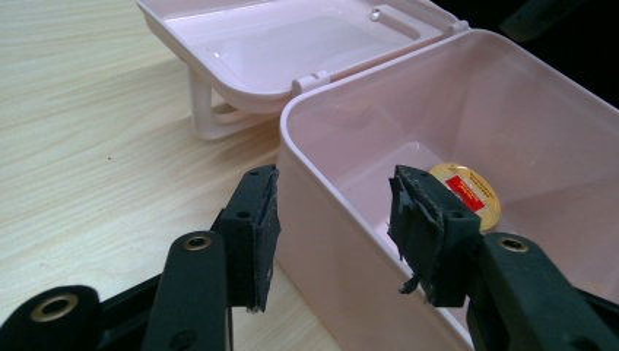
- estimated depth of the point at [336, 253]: 158 millimetres
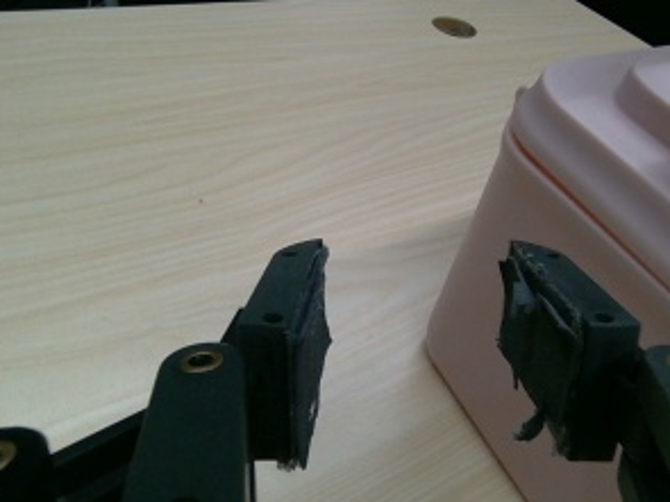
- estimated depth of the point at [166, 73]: 387 millimetres
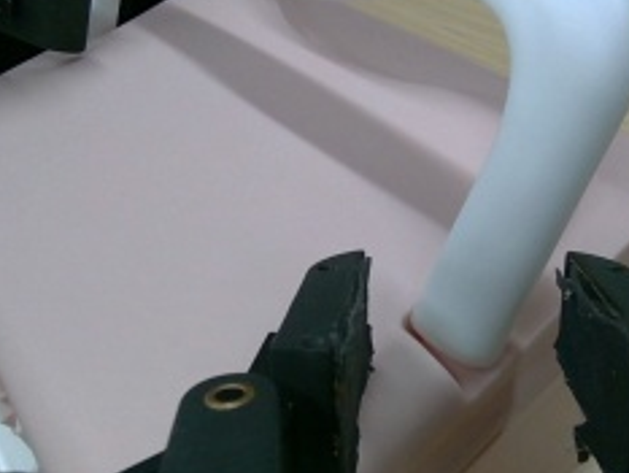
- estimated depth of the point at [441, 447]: 97 millimetres
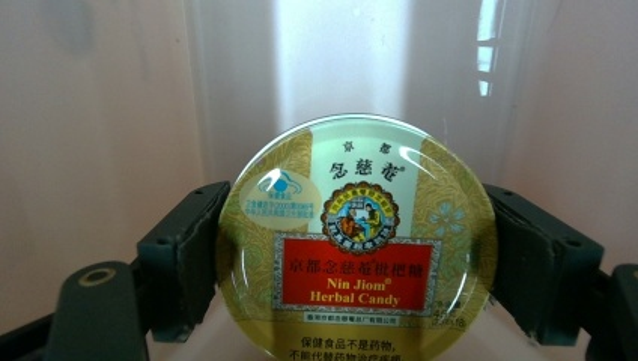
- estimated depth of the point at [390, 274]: 67 millimetres
